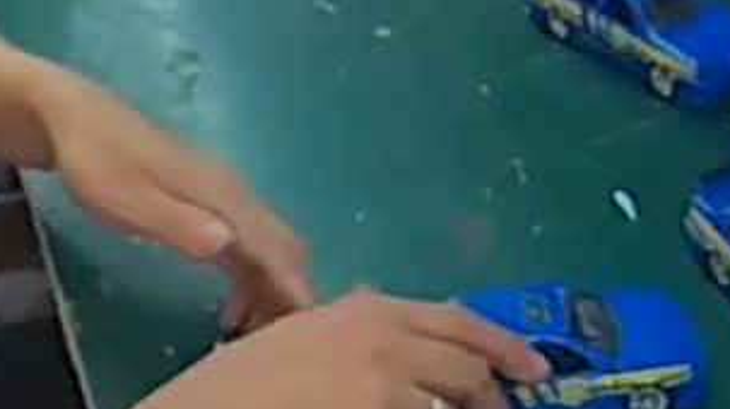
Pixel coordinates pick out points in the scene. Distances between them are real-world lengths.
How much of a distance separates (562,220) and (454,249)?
57 mm

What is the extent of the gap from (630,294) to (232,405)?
0.641 feet

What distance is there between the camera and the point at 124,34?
2.952ft

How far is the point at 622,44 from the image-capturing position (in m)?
0.800

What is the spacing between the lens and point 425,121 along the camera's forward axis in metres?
0.802

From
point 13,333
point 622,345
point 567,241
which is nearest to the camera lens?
point 622,345

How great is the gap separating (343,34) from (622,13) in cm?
15.9

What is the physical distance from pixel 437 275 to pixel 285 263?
80 millimetres

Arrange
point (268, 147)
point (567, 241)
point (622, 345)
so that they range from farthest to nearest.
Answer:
1. point (268, 147)
2. point (567, 241)
3. point (622, 345)

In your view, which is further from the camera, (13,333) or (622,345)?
(13,333)

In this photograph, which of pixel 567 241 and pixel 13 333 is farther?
pixel 13 333

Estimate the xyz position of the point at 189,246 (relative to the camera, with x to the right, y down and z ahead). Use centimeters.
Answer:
(-6.9, 1.6, 62.6)

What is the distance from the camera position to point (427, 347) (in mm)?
578

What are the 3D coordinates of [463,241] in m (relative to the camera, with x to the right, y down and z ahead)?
(0.045, 0.017, 0.720)

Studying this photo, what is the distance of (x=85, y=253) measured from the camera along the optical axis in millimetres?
742

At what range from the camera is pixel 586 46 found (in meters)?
0.829

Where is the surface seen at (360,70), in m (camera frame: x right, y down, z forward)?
(-0.003, -0.071, 0.844)

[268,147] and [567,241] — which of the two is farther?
[268,147]

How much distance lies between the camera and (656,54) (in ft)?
2.572

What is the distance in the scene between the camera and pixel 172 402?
55.3cm

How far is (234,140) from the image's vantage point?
31.60 inches

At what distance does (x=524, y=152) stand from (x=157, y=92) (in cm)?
20.1

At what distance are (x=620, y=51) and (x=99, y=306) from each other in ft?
0.947
